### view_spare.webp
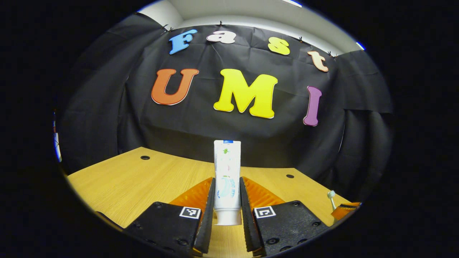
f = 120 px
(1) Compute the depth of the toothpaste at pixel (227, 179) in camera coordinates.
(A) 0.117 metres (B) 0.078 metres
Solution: (A) 0.117 metres
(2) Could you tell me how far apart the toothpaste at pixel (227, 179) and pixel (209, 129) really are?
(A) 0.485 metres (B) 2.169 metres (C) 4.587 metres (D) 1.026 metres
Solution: (A) 0.485 metres
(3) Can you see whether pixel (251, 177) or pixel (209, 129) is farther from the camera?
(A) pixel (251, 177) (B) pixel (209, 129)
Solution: (B) pixel (209, 129)
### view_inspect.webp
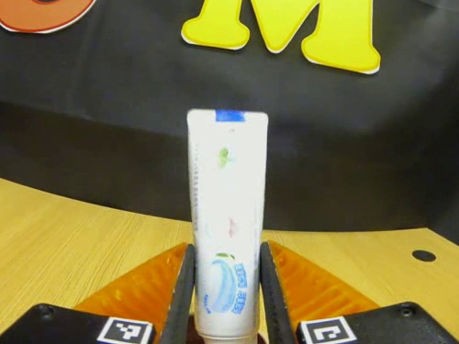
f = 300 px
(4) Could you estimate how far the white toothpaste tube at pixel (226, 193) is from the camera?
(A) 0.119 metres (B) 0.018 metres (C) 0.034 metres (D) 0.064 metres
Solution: (A) 0.119 metres
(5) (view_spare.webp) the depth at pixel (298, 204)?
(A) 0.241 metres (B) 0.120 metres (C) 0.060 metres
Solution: (C) 0.060 metres
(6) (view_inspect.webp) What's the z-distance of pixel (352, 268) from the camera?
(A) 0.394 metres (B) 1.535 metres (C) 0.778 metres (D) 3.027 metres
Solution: (A) 0.394 metres
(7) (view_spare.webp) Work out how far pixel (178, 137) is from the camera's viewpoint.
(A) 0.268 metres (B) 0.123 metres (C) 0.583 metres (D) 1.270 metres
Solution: (C) 0.583 metres
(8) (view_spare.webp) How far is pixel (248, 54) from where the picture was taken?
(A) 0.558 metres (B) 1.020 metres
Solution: (A) 0.558 metres
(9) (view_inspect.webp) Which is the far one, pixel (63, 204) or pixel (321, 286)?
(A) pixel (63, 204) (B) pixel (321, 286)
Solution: (A) pixel (63, 204)
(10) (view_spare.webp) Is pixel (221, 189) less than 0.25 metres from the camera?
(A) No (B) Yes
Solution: (B) Yes
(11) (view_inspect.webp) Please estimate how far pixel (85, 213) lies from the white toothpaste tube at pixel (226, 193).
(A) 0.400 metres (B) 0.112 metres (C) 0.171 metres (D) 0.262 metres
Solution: (A) 0.400 metres
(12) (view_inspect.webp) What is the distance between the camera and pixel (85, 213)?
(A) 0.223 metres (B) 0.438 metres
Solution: (B) 0.438 metres
